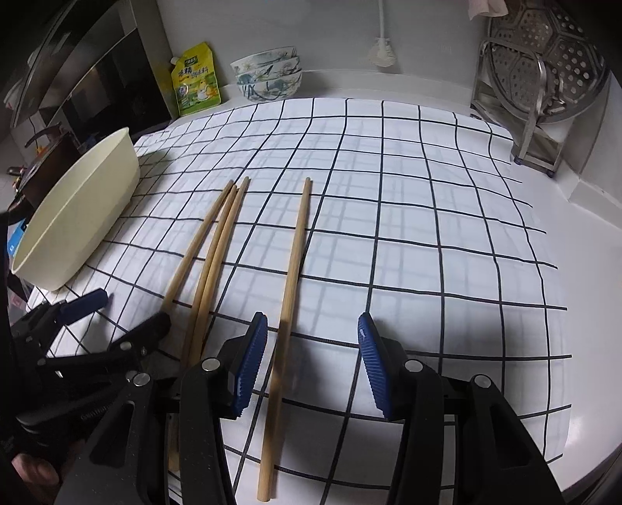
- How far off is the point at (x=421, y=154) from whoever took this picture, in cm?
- 21.7 centimetres
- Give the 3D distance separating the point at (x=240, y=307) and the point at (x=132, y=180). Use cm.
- 25.5 centimetres
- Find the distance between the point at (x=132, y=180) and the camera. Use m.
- 0.236 metres
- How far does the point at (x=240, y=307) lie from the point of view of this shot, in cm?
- 14.6 centimetres
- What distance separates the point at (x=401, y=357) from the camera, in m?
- 0.083 metres
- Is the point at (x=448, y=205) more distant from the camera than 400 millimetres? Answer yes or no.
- No
